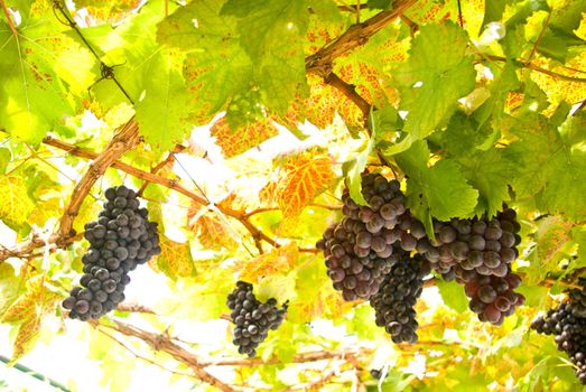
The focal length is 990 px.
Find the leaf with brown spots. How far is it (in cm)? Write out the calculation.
Position in the image: (303, 182)
Edges: (281, 210), (324, 155)
Span in the image = √((324 - 281)² + (210 - 155)²) = 70 px
Physical span ≈ 9.2 cm
Distance from the camera = focal length · physical span / span in the image = 990 · 9.2 / 70 = 130.1 cm
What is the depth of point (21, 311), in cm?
149.0
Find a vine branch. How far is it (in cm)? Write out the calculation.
Position in the image: (96, 171)
Edges: (59, 234), (135, 121)
Span in the image = √((135 - 59)² + (234 - 121)²) = 136 px
Physical span ≈ 18.2 cm
Distance from the camera = focal length · physical span / span in the image = 990 · 18.2 / 136 = 132.5 cm
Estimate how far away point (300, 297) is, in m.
1.511
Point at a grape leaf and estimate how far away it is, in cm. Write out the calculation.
Position in the image: (433, 81)
Edges: (401, 151), (453, 24)
Span in the image = √((453 - 401)² + (151 - 24)²) = 137 px
Physical span ≈ 15.0 cm
Distance from the camera = focal length · physical span / span in the image = 990 · 15.0 / 137 = 108.4 cm
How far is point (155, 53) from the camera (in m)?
1.232
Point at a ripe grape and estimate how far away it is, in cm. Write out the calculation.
Position in the image: (111, 254)
Edges: (84, 319), (136, 194)
Span in the image = √((136 - 84)² + (319 - 194)²) = 135 px
Physical span ≈ 19.0 cm
Distance from the camera = focal length · physical span / span in the image = 990 · 19.0 / 135 = 139.3 cm
